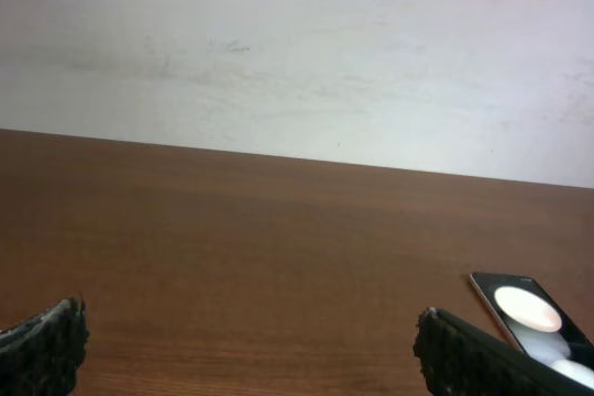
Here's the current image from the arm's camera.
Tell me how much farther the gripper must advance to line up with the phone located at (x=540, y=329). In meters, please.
That'd be 0.168 meters.
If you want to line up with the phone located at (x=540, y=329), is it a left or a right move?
The answer is right.
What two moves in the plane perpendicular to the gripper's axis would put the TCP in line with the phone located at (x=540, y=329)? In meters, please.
You'd move 0.258 meters to the right and 0.178 meters down.
